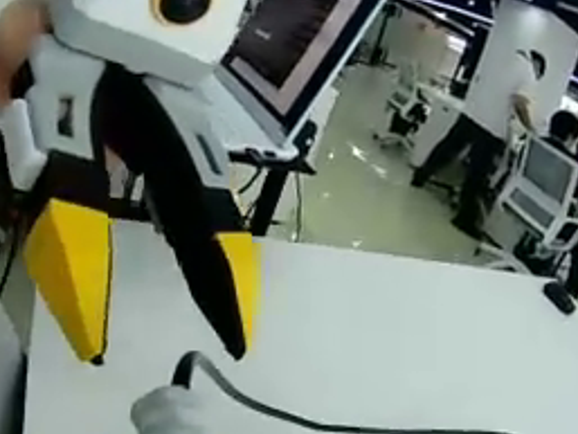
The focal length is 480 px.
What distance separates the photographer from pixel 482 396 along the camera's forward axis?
563 millimetres

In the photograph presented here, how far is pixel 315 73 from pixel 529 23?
5.938 m

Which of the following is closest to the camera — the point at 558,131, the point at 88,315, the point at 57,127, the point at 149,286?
the point at 88,315

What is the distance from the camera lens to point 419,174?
3.897 metres

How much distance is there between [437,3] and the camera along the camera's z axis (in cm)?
536.5

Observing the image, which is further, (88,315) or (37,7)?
(37,7)

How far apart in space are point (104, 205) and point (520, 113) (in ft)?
11.163

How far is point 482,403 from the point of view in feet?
1.811

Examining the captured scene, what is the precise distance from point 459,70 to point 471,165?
2.163 metres

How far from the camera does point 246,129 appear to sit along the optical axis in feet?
2.004

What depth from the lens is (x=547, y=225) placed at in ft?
8.387

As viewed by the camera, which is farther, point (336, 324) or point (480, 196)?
point (480, 196)

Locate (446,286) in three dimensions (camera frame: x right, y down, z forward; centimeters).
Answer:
(28.0, 11.6, 79.4)

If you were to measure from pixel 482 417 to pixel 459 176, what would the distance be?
3661mm

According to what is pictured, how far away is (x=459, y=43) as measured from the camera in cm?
513.4

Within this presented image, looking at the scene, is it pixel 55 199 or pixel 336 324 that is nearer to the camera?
pixel 55 199

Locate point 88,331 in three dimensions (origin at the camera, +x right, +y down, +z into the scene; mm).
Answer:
(-59, 34, 129)

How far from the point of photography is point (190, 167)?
0.625ft

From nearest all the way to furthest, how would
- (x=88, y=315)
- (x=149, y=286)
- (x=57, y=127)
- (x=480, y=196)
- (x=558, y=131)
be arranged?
(x=88, y=315)
(x=57, y=127)
(x=149, y=286)
(x=558, y=131)
(x=480, y=196)

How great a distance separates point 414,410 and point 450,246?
108.34 inches

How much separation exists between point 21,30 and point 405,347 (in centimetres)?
55.8

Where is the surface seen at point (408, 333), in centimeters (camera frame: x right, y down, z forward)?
(16.8, 15.5, 62.3)

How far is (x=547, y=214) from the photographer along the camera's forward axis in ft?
8.391
